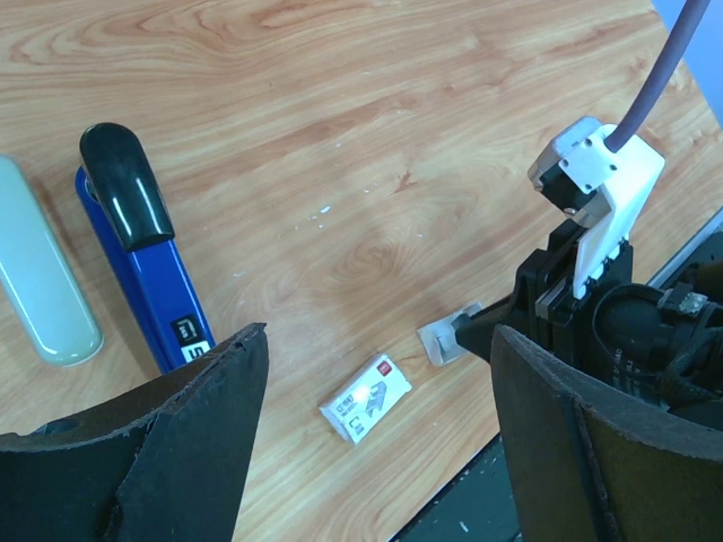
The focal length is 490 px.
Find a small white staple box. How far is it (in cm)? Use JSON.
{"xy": [372, 392], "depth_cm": 31.5}
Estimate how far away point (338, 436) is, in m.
0.317
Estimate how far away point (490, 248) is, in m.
0.414
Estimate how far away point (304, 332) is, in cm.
32.3
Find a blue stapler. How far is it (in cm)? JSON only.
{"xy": [115, 185], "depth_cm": 23.1}
